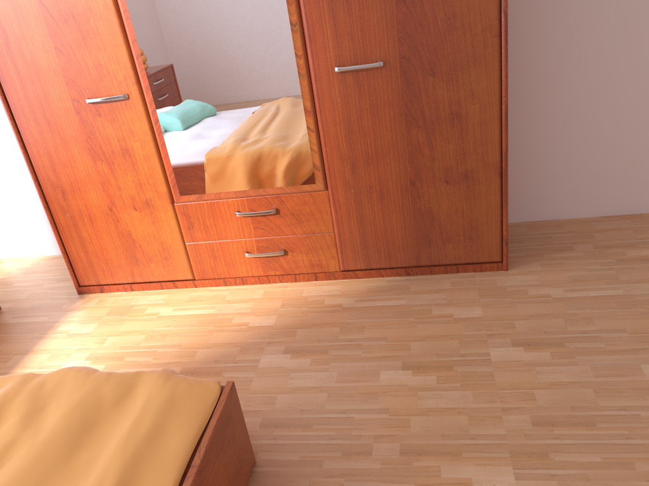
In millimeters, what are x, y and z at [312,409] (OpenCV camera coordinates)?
(-37, 530, 1792)

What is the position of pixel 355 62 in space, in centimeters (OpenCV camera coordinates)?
(12, -66, 206)

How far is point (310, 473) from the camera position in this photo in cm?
157

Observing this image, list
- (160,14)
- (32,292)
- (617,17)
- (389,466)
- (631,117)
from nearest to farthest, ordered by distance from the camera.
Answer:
(389,466)
(160,14)
(617,17)
(631,117)
(32,292)

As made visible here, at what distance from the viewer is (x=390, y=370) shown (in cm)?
190

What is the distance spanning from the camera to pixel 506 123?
6.83ft

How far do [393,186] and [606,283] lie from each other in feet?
2.97

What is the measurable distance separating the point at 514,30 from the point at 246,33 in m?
1.13

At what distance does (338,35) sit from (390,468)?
146cm

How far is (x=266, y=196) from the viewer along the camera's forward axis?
2.37 m

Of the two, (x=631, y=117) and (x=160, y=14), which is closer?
(x=160, y=14)

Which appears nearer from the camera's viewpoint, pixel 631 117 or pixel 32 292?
pixel 631 117

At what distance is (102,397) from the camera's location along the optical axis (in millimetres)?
1458

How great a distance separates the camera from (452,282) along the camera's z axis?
7.69ft

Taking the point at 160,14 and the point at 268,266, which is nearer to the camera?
the point at 160,14

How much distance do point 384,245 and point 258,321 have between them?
2.02ft

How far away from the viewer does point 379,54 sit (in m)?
2.04

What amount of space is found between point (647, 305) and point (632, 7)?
1201 millimetres

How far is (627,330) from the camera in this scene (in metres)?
1.91

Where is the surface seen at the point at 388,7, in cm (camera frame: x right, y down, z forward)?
(22, -82, 196)

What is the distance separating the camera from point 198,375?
6.67 feet

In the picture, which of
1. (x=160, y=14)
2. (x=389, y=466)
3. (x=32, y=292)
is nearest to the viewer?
(x=389, y=466)

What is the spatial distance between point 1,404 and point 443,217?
165cm
